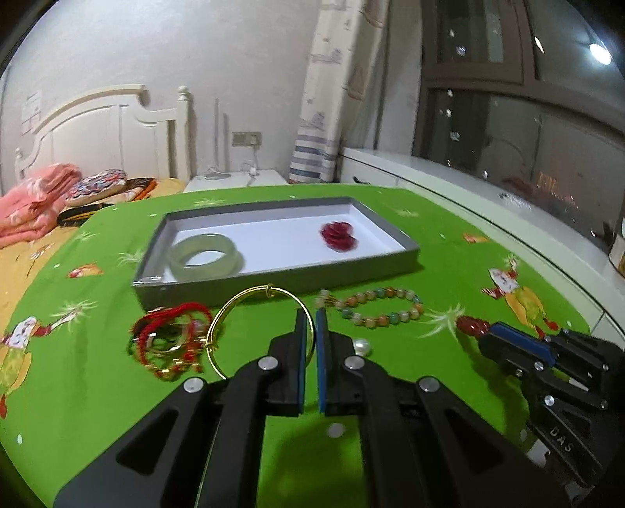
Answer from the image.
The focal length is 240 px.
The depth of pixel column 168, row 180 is 115.8 centimetres.
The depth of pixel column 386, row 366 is 16.0 centimetres.
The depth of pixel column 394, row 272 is 25.8 centimetres.
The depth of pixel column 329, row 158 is 98.0 centimetres.
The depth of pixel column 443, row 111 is 88.0 centimetres.
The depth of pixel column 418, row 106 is 96.6 centimetres.
